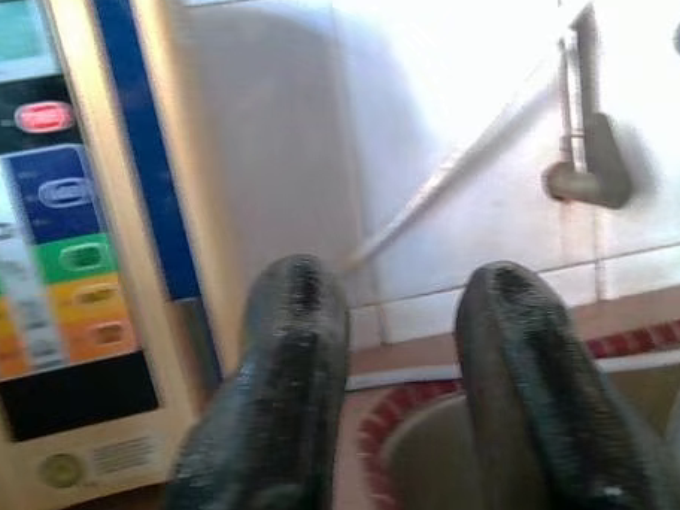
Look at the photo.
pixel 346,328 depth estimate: 8.1 cm
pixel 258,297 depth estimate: 8.6 cm
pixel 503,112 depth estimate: 46.7 cm
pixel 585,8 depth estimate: 45.2 cm
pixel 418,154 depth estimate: 46.7 cm
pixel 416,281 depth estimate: 48.5 cm
